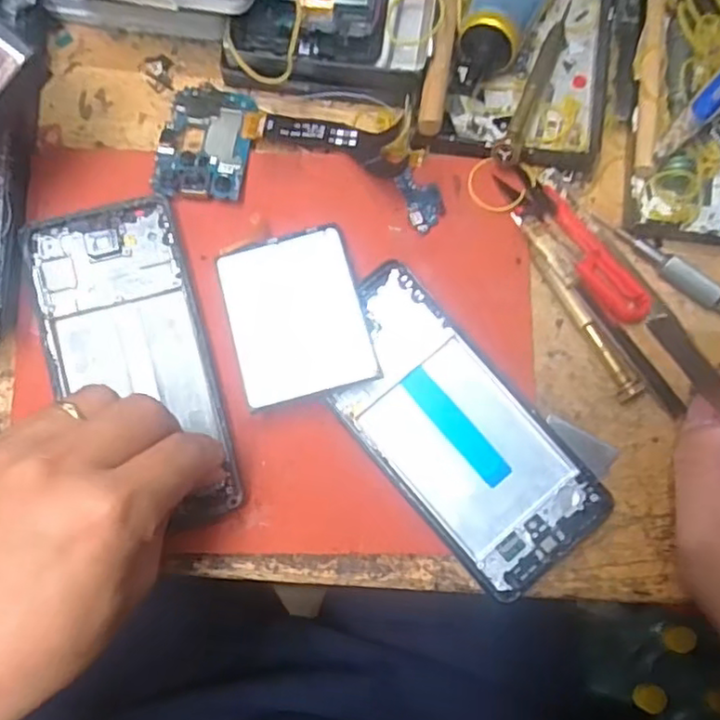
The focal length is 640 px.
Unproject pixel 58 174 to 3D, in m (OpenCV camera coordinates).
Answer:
(-0.154, -0.092, 0.334)

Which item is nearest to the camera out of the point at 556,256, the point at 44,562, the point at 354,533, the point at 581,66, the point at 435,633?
the point at 44,562

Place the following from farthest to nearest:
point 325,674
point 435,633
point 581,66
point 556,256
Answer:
point 435,633
point 325,674
point 581,66
point 556,256

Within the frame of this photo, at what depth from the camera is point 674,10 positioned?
0.363 metres

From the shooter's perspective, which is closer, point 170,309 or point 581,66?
point 170,309

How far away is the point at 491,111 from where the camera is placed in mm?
357

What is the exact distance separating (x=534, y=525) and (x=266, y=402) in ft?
0.458

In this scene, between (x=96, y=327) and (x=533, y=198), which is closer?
(x=96, y=327)

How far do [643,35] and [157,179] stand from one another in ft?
0.856

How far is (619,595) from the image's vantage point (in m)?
0.304

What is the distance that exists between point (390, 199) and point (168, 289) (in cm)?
12.1

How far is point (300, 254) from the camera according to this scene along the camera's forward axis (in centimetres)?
32.2

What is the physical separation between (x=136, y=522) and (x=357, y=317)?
0.470ft

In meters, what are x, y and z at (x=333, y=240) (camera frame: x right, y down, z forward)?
(-0.014, -0.057, 0.324)

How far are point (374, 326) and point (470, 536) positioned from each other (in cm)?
11.2

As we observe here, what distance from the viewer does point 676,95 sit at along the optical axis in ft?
1.157

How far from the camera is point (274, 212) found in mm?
336

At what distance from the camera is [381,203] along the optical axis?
339 millimetres

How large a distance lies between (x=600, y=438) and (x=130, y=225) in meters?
0.258

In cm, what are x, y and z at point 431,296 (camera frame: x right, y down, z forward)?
(3.5, -2.9, 32.6)

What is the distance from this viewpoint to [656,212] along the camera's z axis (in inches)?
13.77

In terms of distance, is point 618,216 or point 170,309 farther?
point 618,216

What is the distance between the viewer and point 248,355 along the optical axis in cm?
30.3
